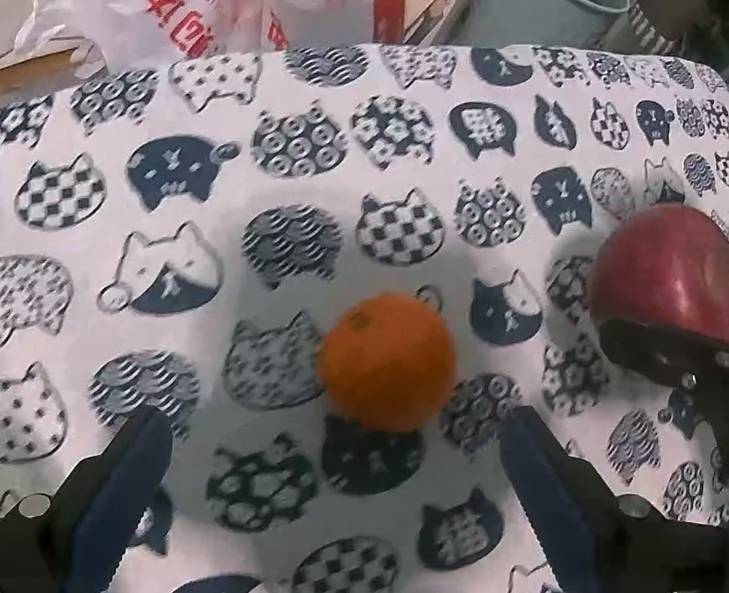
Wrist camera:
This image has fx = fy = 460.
Query: Is the distance from the camera to the surface at column 238, row 210 smaller than the distance from the camera to the surface at column 666, row 170? Answer yes or no.
Result: yes
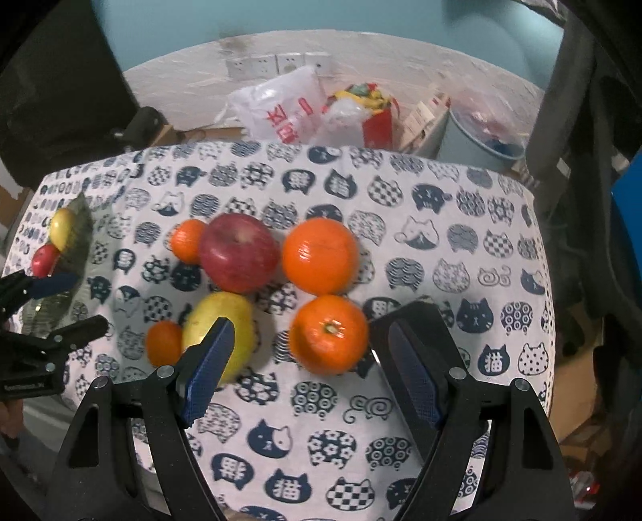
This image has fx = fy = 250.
Query: Is the distance from the camera to the surface at column 464, row 184 smaller than the distance from the camera to the surface at column 372, row 356? Answer yes or no.
Result: no
